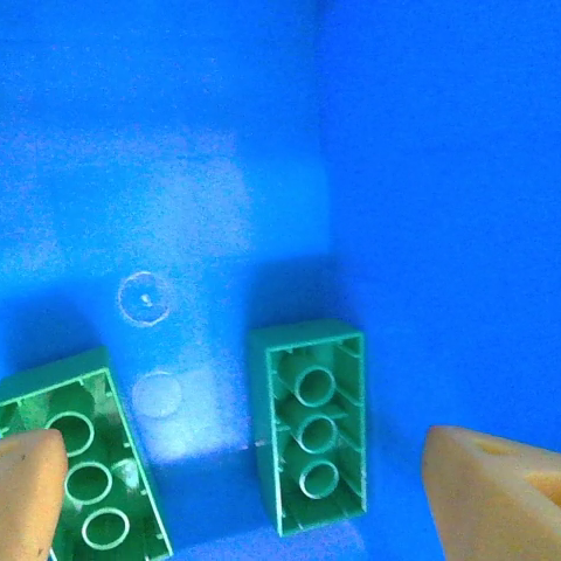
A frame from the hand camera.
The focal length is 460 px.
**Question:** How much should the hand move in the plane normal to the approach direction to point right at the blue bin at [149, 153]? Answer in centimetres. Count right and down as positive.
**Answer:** (-2.8, -4.7)

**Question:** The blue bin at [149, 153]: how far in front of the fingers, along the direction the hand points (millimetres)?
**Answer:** 72

